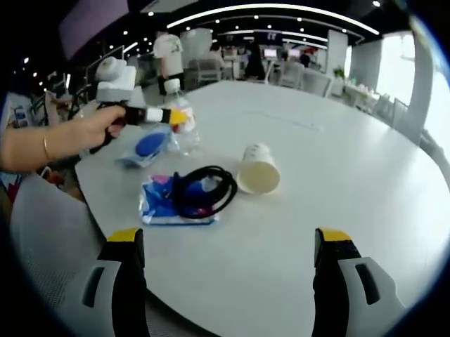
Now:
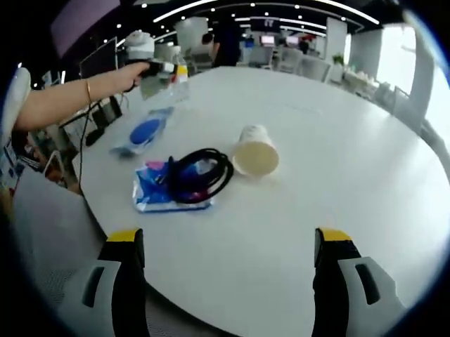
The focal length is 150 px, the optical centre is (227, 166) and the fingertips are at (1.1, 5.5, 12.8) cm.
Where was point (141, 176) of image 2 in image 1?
[147, 190]
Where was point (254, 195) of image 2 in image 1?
[256, 212]
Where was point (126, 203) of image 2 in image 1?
[132, 215]
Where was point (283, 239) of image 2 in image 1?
[284, 251]
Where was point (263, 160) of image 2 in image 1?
[265, 179]
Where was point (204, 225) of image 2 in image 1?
[208, 239]
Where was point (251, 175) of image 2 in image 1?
[254, 193]
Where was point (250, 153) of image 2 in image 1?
[253, 172]
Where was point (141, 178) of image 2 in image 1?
[147, 192]
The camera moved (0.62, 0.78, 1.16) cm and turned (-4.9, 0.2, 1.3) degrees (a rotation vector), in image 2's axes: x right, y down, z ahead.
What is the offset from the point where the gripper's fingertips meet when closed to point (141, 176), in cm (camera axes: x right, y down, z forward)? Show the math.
In image 1: (147, 190)
Lens distortion: too large to triangulate
Depth: about 21.6 cm
Right of the camera: about -14.1 cm
Down from the camera: about 1.7 cm
From the fingertips = (right, down, depth) - fingertips = (-14.1, 1.7, 21.6) - (1.1, 5.5, 12.8) = (-15.2, -3.8, 8.8) cm
Between the fingers? no
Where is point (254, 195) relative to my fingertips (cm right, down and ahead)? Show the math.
In image 1: (256, 212)
Lens distortion: small
Without the rotation = (256, 212) rotated by (4.9, -0.2, -1.3) degrees = (256, 198)
Shift in y = 198 - 195 = 3 px, too small to triangulate
Depth: about 22.0 cm
Right of the camera: about 4.0 cm
Down from the camera: about 4.5 cm
From the fingertips = (right, down, depth) - fingertips = (4.0, 4.5, 22.0) - (1.1, 5.5, 12.8) = (2.9, -1.0, 9.2) cm
Between the fingers? no
